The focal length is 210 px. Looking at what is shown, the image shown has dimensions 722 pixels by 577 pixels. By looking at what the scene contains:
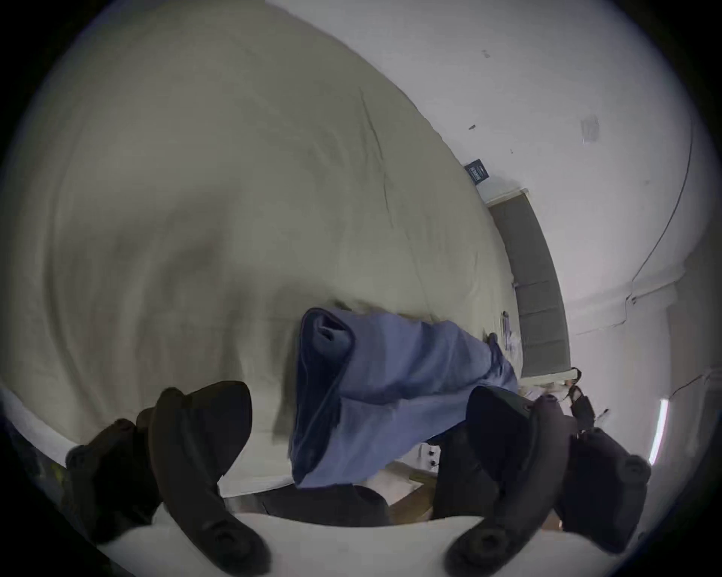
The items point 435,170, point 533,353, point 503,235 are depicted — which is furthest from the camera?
point 503,235

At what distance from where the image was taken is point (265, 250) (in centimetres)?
13.2

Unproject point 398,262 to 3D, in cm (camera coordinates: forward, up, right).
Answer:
(23.7, 3.1, 4.2)

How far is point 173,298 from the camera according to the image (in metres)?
0.087

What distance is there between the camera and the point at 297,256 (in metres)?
0.149

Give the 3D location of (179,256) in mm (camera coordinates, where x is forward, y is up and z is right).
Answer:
(92, 19, -104)

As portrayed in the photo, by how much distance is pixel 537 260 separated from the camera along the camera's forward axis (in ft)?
2.983

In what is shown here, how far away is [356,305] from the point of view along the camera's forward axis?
0.179 metres

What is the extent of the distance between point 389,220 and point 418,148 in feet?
1.091

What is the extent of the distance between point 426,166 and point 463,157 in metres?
0.879

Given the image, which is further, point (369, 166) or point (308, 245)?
point (369, 166)

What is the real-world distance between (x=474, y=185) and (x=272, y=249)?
137.6 cm

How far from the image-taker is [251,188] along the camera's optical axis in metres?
0.130

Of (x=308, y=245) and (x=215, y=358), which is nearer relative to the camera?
(x=215, y=358)

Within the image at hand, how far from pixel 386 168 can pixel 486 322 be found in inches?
17.63

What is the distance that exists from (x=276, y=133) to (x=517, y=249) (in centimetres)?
130.4

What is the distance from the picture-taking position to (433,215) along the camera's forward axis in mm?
355

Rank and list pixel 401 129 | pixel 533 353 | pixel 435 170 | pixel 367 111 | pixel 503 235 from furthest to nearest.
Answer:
pixel 503 235 > pixel 533 353 > pixel 435 170 > pixel 401 129 > pixel 367 111

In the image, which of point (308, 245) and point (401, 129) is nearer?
point (308, 245)

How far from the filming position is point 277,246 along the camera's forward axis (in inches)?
5.46

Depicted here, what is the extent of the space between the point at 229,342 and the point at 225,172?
116mm

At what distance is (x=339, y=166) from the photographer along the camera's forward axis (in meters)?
0.199

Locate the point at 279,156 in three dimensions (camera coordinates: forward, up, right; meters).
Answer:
(0.150, 0.113, -0.070)
